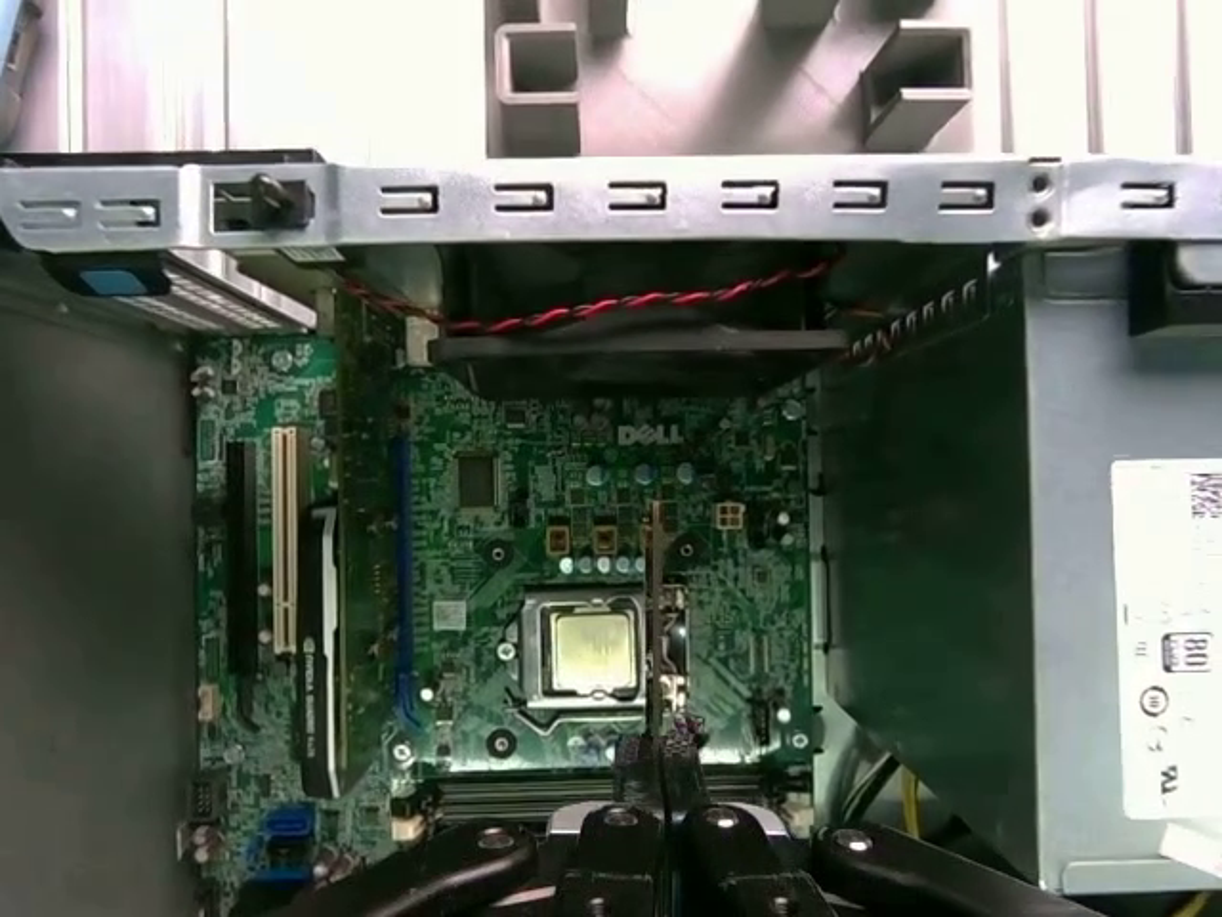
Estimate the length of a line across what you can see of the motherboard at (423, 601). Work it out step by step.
Physical size ~ 24.3 cm
Edges: (200, 608), (811, 591)
Size in the image = sqrt((811 - 200)**2 + (608 - 591)**2) = 611 px
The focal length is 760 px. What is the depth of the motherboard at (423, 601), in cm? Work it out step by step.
Depth = focal length * physical size / size in the image = 760 * 24.3 / 611 = 30.2 cm
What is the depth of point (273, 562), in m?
0.29
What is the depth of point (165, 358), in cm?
28.7
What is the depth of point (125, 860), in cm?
25.3
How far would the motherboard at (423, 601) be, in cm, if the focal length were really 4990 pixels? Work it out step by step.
Depth = focal length * physical size / size in the image = 4990 * 24.3 / 611 = 198.5 cm
